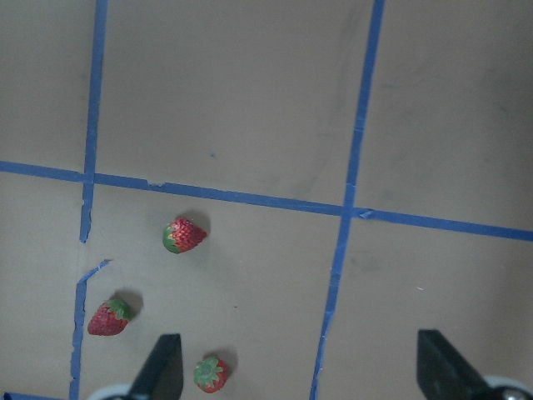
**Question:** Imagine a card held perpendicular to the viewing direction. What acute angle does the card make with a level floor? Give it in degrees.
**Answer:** 9°

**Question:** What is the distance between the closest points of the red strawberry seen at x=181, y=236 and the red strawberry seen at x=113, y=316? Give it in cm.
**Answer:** 7.2 cm

